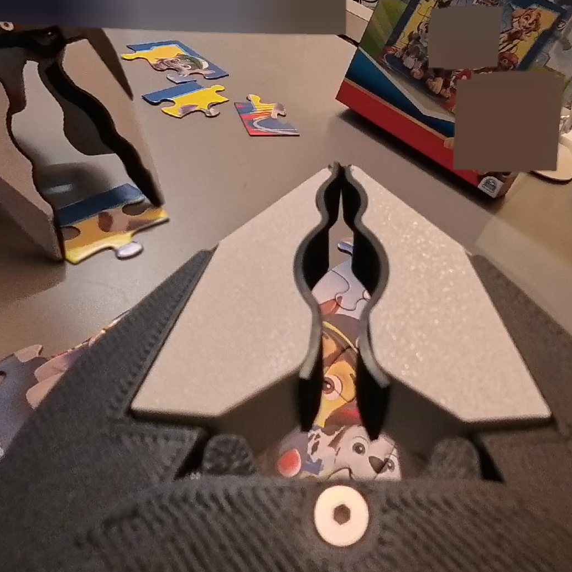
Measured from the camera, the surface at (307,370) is 7.4cm away.
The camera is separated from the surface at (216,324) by 8.3cm.
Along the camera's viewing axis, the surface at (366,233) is 9.9cm out.
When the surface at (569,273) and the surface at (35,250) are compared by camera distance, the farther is the surface at (569,273).
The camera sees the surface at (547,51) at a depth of 27.9cm.
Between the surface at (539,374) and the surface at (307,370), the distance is 3.6cm.
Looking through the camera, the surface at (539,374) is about 6.9cm away.
